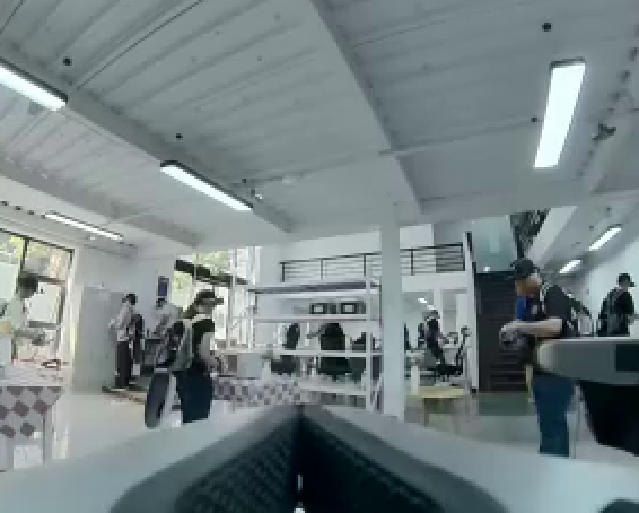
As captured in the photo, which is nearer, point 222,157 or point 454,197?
point 222,157

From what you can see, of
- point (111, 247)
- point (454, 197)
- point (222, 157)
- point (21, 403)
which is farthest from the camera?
point (111, 247)

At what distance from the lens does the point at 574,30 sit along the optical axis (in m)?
1.623

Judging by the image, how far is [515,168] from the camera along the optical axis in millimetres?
3342

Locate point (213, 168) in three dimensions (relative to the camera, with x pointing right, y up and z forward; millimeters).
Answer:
(-1118, 931, 3422)

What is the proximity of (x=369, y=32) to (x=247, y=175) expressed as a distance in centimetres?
214.5

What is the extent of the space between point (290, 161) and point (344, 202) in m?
1.130

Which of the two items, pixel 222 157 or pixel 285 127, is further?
pixel 222 157

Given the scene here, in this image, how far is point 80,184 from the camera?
3.611 meters

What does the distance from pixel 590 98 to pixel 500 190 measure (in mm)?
1723

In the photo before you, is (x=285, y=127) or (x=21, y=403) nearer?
(x=21, y=403)

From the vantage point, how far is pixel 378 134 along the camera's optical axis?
99.91 inches

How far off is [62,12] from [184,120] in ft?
4.215

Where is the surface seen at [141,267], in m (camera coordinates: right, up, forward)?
(-2.981, -0.209, 5.284)

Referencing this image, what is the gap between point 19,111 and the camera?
87.88 inches

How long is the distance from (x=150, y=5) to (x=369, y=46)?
1.346m

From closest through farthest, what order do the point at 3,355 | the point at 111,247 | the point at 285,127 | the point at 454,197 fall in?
the point at 3,355 → the point at 285,127 → the point at 454,197 → the point at 111,247

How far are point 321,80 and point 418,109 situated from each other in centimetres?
83.5

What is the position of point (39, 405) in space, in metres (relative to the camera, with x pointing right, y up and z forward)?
(-1.421, -0.789, 1.365)

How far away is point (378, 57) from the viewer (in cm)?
202.3

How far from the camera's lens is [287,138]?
9.670ft

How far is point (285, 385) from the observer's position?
290.7 cm

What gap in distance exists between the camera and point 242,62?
80.55 inches
